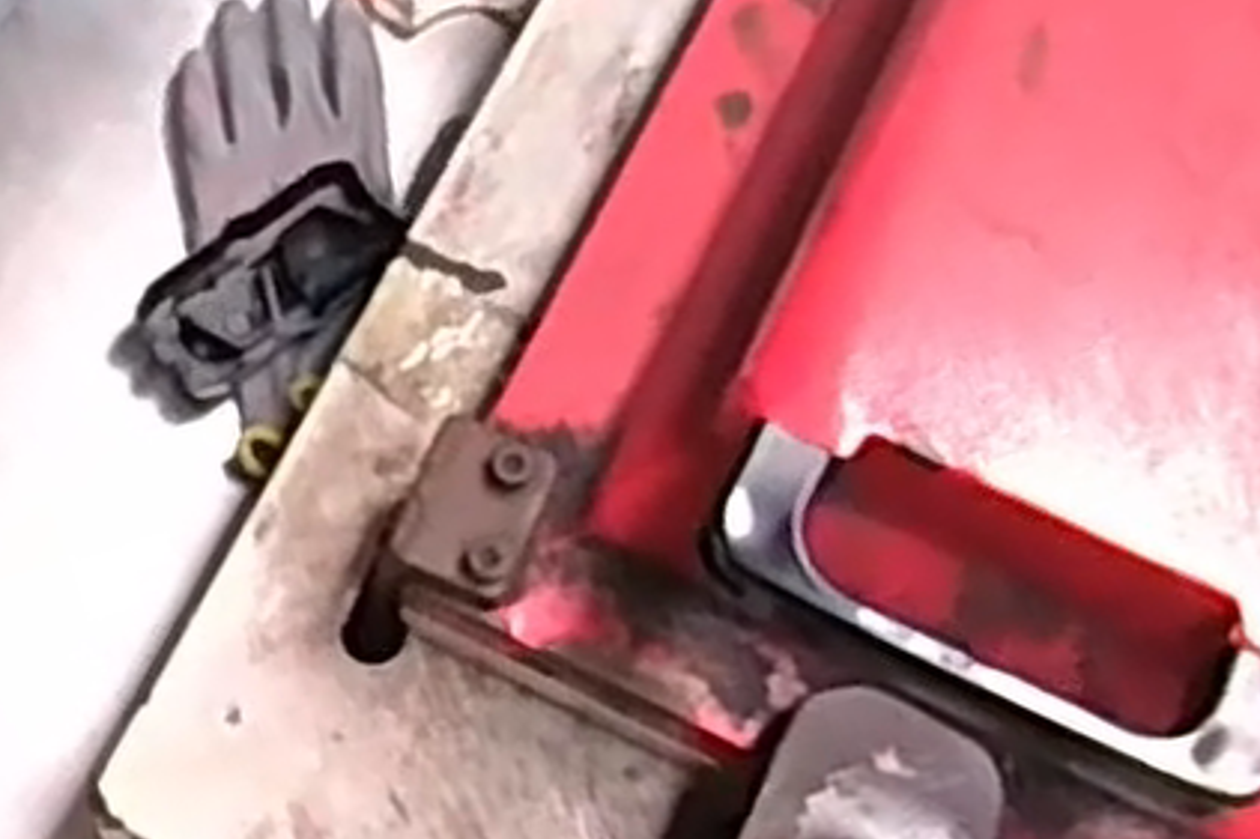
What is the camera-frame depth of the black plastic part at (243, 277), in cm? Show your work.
Opposite edges: (159, 406), (387, 204)
Real span parallel to the image plane: about 12.3 cm
Apparent span = sqrt((387 - 159)^2 + (406 - 204)^2) = 305 px
Focal length: about 2060 px
Distance = focal length * real span / apparent span = 2060 * 12.3 / 305 = 83.1 cm
